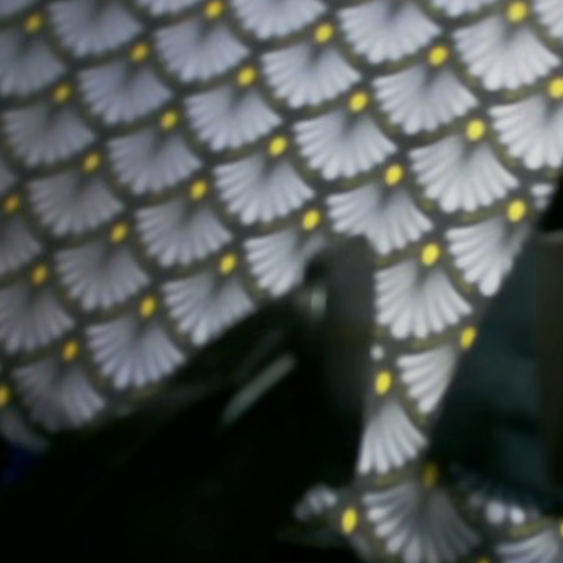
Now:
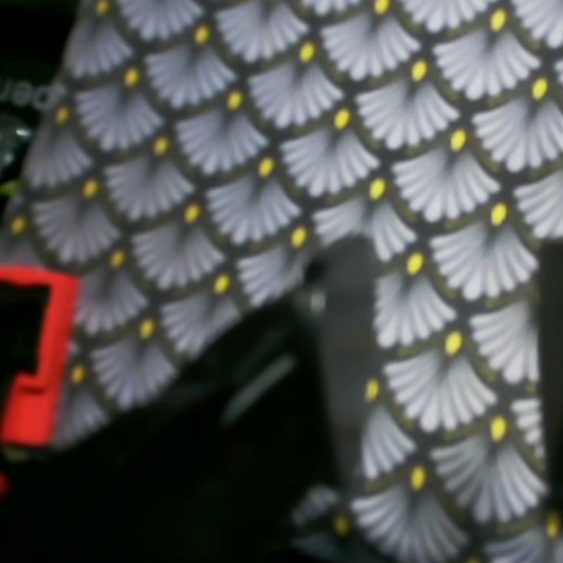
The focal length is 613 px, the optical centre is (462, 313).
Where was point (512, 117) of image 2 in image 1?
[411, 82]
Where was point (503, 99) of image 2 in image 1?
[403, 64]
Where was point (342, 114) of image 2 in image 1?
[247, 71]
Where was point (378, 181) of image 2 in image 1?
[279, 139]
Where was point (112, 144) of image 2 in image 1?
[10, 89]
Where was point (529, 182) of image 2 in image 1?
[424, 145]
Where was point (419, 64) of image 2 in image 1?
[324, 27]
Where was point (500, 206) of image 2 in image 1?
[395, 167]
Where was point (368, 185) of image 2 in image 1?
[269, 142]
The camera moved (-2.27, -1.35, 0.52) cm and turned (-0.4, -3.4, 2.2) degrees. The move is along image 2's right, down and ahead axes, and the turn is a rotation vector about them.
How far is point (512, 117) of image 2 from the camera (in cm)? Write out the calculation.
Match in image 1: (411, 82)
Lens distortion: small
With the camera's turn undone = (411, 82) rotated by (0.4, 3.4, -2.2) degrees = (439, 79)
Parallax in x = 439 - 512 = -73 px
Pixels from centre = 439 - 462 = -23 px
Depth = (focal length * move right - pixels from centre * move ahead) / parallax = (613 * (-2.27) - (-23) * 0.52) / (-73) = (-1391.51 - (-11.96)) / (-73) = -1379.55 / (-73) = 18.9 cm
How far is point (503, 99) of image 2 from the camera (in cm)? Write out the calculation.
Match in image 1: (403, 64)
Lens distortion: small
With the camera's turn undone = (403, 64) rotated by (0.4, 3.4, -2.2) degrees = (430, 62)
Parallax in x = 430 - 503 = -73 px
Pixels from centre = 430 - 462 = -32 px
Depth = (focal length * move right - pixels from centre * move ahead) / parallax = (613 * (-2.27) - (-32) * 0.52) / (-73) = (-1391.51 - (-16.64)) / (-73) = -1374.87 / (-73) = 18.8 cm
